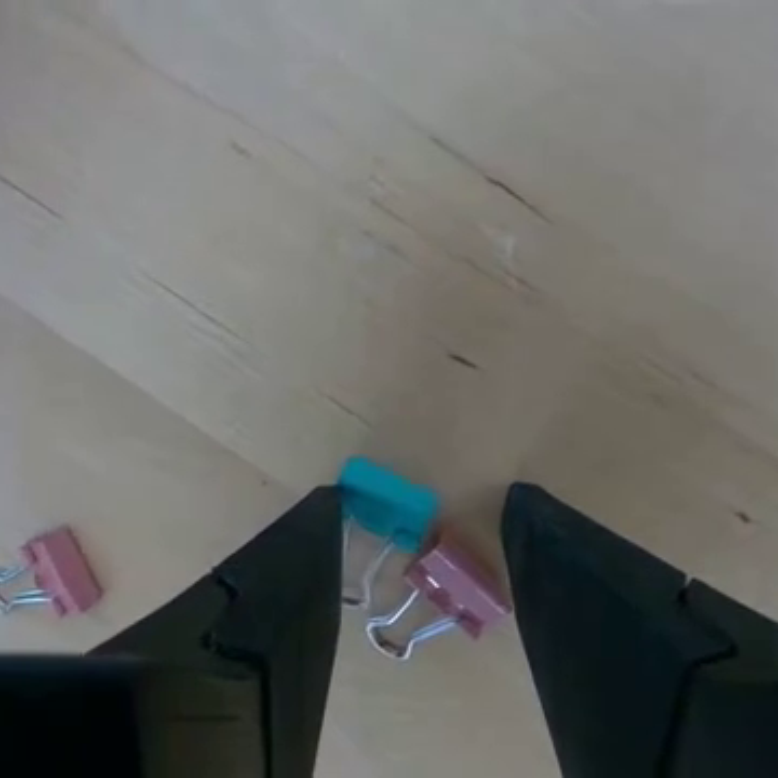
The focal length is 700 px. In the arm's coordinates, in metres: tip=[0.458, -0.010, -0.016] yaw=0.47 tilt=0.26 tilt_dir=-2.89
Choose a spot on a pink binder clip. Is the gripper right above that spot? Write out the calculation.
Pink binder clip: pixel (457, 588)
Spot straight below the gripper: (429, 517)
Gap right in the image ≈ 0.007 m
Gap up in the image ≈ -0.002 m
Image right, in the arm's axes = (cos(yaw), sin(yaw)) = (cos(0.47), sin(0.47)) = (0.892, 0.453)
Image up, in the arm's axes = (-sin(yaw), cos(yaw)) = (-0.453, 0.892)
Move = gap right × image right + gap up × image up = 0.007 × (0.892, 0.453) + (-0.002) × (-0.453, 0.892) = (0.007, 0.001) m
Goal = tip + move = (0.458, -0.010) + (0.007, 0.001) = (0.465, -0.009) m
Distance to move = √(0.007² + 0.001²) = 0.007 m
Lined up (within 0.02 m)? 0.007 < 0.02, so yes
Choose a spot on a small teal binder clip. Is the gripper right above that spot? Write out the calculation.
Small teal binder clip: pixel (387, 502)
Spot straight below the gripper: (429, 517)
Gap right in the image ≈ -0.004 m
Gap up in the image ≈ 0.009 m
Image right, in the arm's axes = (cos(yaw), sin(yaw)) = (cos(0.47), sin(0.47)) = (0.892, 0.453)
Image up, in the arm's axes = (-sin(yaw), cos(yaw)) = (-0.453, 0.892)
Move = gap right × image right + gap up × image up = -0.004 × (0.892, 0.453) + 0.009 × (-0.453, 0.892) = (-0.008, 0.006) m
Goal = tip + move = (0.458, -0.010) + (-0.008, 0.006) = (0.450, -0.004) m
Distance to move = √((-0.008)² + 0.006²) = 0.010 m
Lined up (within 0.02 m)? 0.010 < 0.02, so yes
